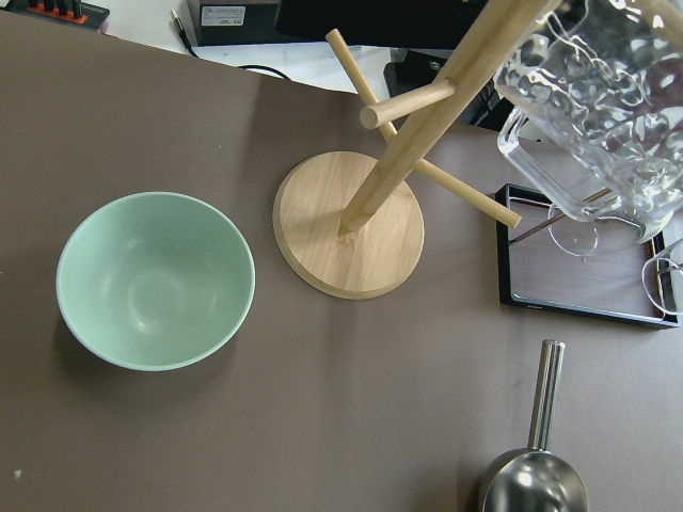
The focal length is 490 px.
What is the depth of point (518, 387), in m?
0.472
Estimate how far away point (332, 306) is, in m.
0.444
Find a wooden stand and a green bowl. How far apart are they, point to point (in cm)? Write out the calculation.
Wooden stand: pixel (347, 216), depth: about 44.5 cm
Green bowl: pixel (155, 271), depth: about 39.6 cm
Offset in the image plane: about 16.2 cm
Depth offset = 44.5 - 39.6 = 4.9 cm
Total distance = sqrt(offset in the image plane^2 + depth offset^2) = sqrt(16.2^2 + 4.9^2) = 16.9 cm
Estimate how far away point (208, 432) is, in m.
0.381
